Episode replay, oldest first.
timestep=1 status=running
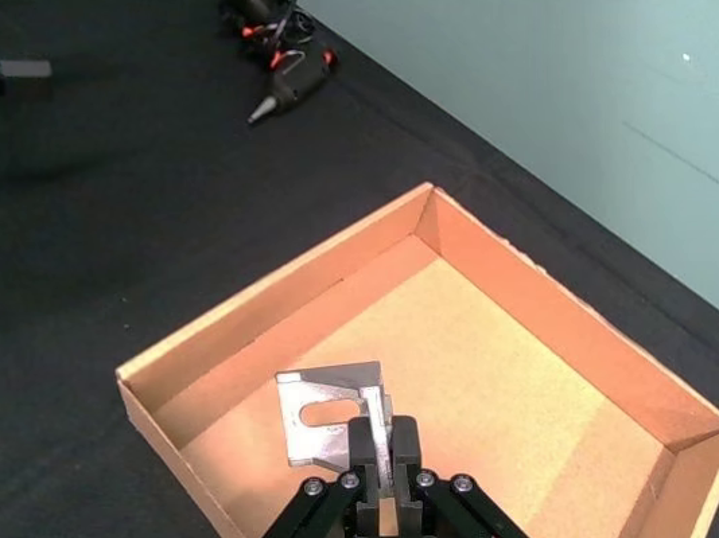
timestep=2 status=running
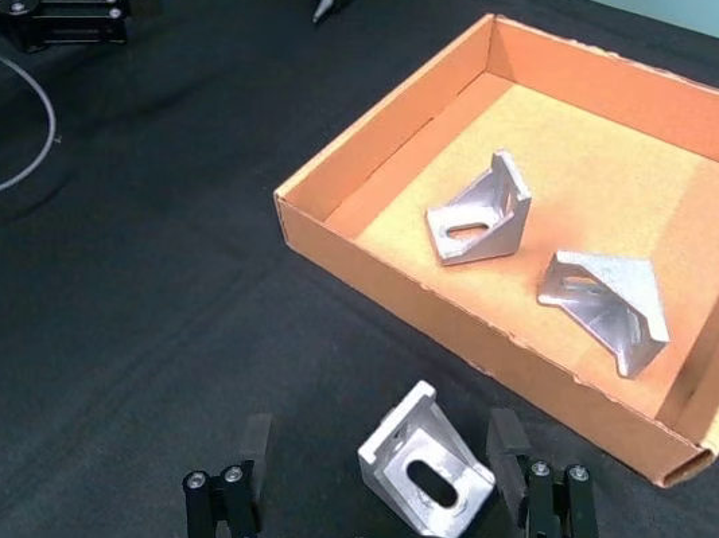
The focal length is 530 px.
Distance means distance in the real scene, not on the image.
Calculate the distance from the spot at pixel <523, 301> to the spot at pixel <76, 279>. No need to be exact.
approx 23 cm

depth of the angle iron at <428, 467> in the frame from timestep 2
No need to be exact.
It's 21 cm away.

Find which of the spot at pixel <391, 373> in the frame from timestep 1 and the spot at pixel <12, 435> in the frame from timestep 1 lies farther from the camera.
Farther: the spot at pixel <391, 373> in the frame from timestep 1

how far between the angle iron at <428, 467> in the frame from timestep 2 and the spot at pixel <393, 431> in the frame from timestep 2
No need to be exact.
That's roughly 4 cm.

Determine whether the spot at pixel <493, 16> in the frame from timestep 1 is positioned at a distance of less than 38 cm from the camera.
No.

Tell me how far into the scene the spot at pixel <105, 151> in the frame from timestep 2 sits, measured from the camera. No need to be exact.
Approximately 33 cm.

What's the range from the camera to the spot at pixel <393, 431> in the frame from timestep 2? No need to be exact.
Somewhere near 19 cm.

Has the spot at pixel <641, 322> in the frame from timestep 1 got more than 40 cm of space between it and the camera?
No.

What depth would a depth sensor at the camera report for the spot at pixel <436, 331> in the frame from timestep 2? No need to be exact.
The camera is 24 cm from the spot at pixel <436, 331> in the frame from timestep 2.

